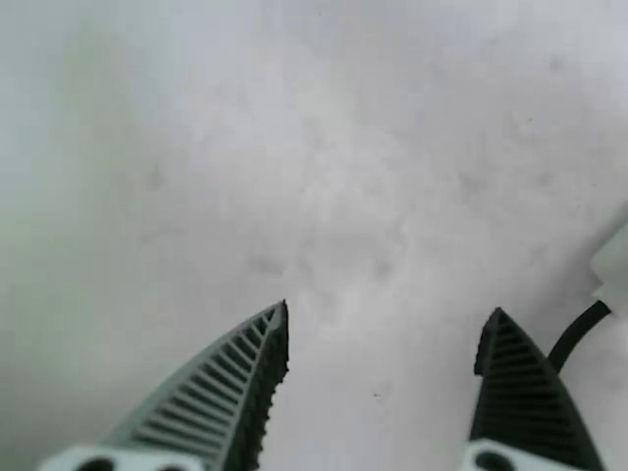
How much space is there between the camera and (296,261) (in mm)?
155

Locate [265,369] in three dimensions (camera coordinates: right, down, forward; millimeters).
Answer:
(-9, 33, 105)

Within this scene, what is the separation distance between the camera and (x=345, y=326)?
152mm

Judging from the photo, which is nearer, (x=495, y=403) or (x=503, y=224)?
(x=495, y=403)

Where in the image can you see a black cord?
(580, 330)

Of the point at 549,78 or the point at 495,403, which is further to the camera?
the point at 549,78

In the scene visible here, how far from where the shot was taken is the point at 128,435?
8.1 centimetres

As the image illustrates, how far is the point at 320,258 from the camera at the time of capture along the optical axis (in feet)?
0.51

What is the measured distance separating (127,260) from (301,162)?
71 mm

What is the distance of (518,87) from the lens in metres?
0.15

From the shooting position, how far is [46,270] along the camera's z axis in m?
0.16

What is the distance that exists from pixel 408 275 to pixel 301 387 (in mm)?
53

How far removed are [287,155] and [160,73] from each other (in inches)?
2.15

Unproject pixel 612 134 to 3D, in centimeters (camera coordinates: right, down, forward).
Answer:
(10.0, -3.1, 14.5)

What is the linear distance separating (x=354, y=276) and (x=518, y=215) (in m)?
0.06

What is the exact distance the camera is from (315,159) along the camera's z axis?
15.5 cm

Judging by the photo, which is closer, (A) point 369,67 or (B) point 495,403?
(B) point 495,403

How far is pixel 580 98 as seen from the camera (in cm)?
14.7
